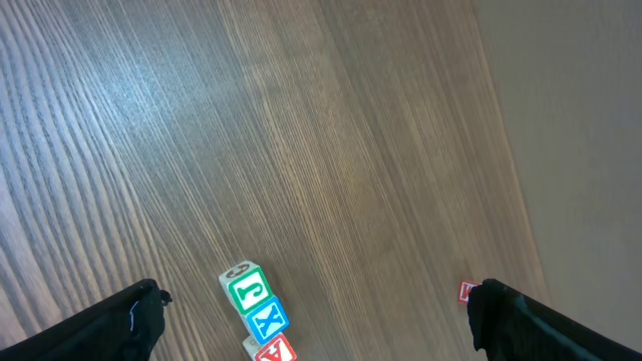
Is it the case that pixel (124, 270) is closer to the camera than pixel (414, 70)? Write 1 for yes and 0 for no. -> 1
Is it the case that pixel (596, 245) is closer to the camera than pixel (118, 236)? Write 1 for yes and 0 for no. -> 0
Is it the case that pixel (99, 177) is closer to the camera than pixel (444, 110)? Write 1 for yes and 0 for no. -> 1
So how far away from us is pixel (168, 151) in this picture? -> Roughly 26.2 cm
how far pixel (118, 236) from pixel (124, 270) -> Roughly 2.6 cm
